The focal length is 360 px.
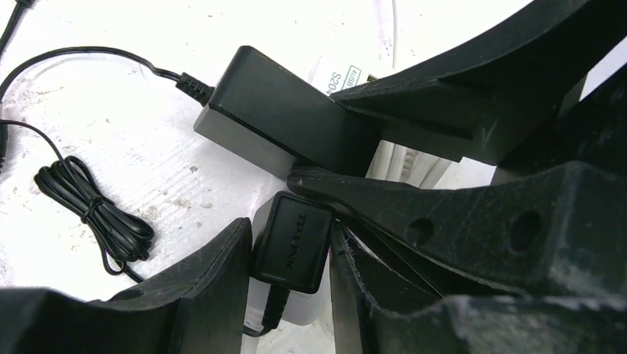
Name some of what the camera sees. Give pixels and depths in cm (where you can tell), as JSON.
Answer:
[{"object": "small black TP-LINK adapter", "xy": [293, 240], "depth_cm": 13.6}, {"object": "white strip", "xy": [299, 309]}]

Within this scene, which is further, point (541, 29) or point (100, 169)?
point (100, 169)

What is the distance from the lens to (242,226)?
0.129 meters

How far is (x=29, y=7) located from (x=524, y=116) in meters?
0.240

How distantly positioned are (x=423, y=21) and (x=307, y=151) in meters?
0.196

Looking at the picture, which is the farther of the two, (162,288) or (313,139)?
(313,139)

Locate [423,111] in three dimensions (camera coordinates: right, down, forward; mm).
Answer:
(41, -25, 138)

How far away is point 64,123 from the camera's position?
0.185m

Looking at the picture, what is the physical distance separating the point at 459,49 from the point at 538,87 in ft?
0.089

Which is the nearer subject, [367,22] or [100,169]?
[100,169]

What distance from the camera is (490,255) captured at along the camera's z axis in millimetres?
68

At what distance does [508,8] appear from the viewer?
0.318 meters

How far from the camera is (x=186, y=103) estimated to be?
20.9cm

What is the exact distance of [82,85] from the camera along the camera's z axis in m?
0.191

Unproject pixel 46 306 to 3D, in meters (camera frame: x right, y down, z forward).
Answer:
(-0.026, 0.013, 0.034)

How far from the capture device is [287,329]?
207 millimetres

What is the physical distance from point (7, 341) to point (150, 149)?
0.181 meters

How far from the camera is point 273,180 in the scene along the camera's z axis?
0.718 feet
